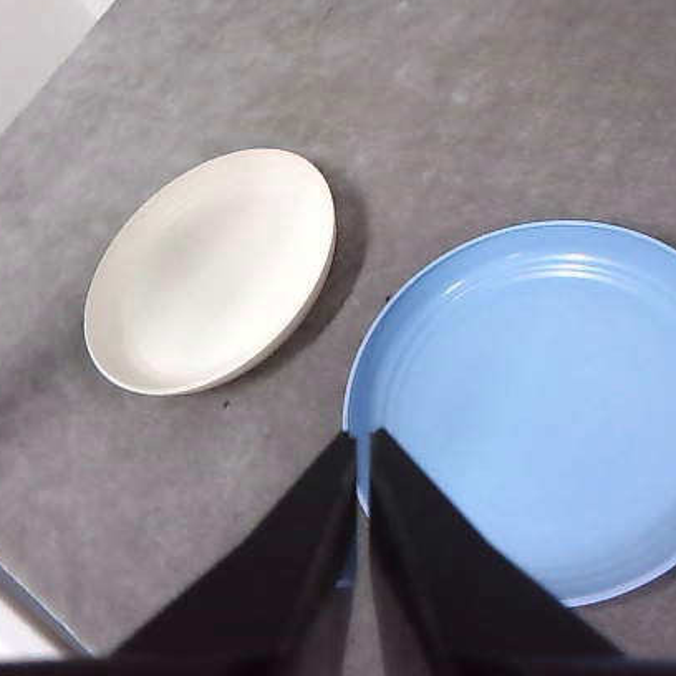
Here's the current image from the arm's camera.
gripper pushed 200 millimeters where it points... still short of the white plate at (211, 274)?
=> Yes.
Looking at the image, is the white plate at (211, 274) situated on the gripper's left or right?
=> left
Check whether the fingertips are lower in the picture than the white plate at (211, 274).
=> Yes.
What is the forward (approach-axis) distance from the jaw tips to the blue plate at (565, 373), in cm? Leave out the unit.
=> 23.2
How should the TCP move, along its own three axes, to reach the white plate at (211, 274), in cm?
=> 10.7 left, 12.2 down and 39.9 forward
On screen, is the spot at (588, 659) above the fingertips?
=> No.
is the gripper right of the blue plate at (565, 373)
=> No.
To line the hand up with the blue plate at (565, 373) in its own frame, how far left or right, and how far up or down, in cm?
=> 10.4 right and 11.2 down
